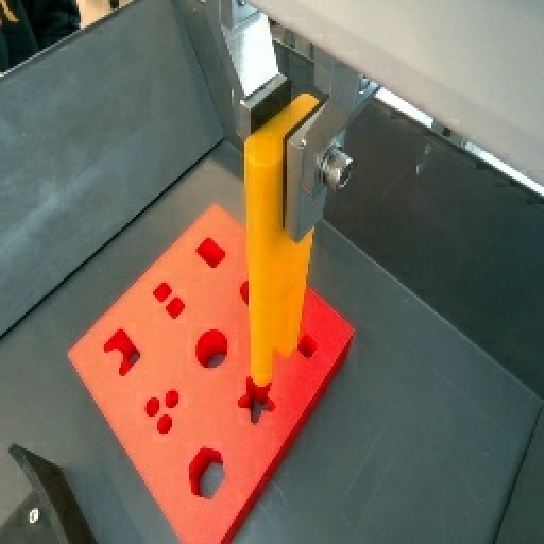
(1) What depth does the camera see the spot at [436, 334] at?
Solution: 41.3 centimetres
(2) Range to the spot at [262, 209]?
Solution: 14.0 centimetres
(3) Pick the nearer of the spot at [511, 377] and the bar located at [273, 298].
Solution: the bar located at [273, 298]
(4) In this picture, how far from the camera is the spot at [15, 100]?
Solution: 40.9 centimetres
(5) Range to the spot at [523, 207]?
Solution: 32.2 centimetres
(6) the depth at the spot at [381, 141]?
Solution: 40.0 centimetres
